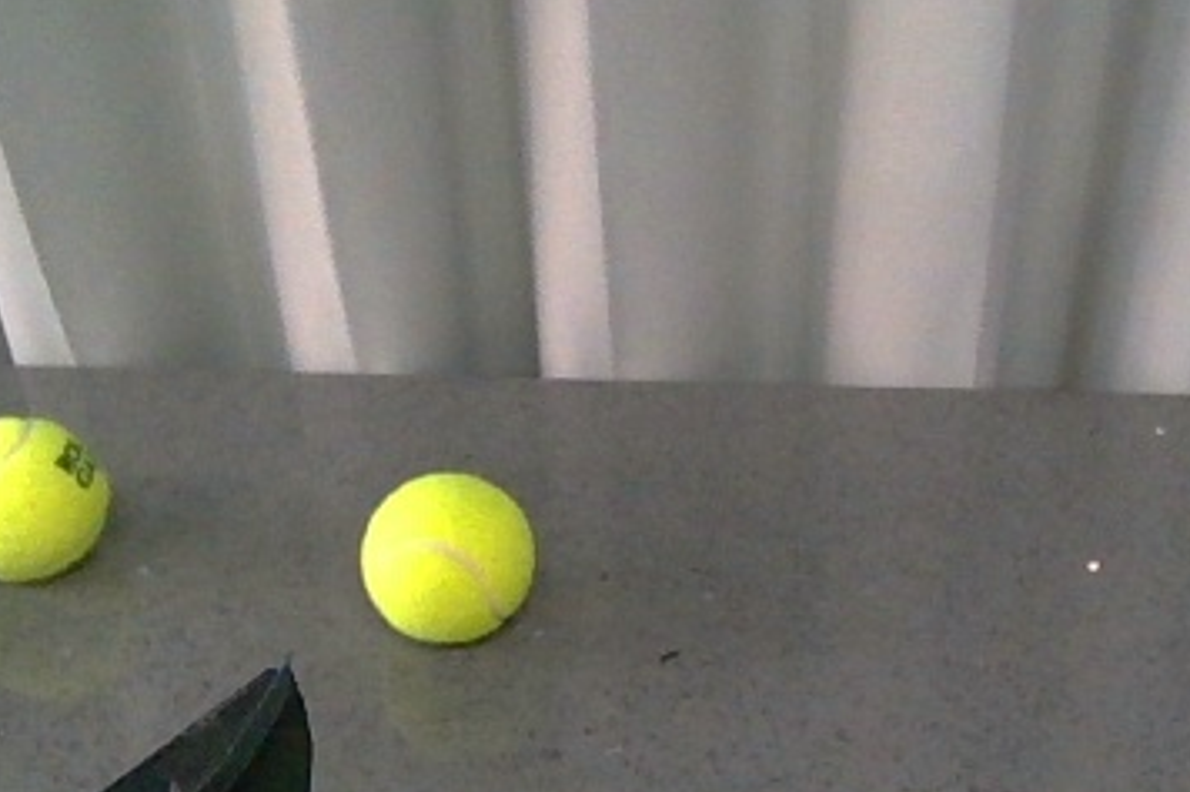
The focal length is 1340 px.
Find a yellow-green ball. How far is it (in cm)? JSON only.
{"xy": [15, 499], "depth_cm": 53.7}
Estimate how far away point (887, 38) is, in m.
0.648
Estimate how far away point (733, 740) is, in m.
0.489
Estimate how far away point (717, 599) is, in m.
0.560
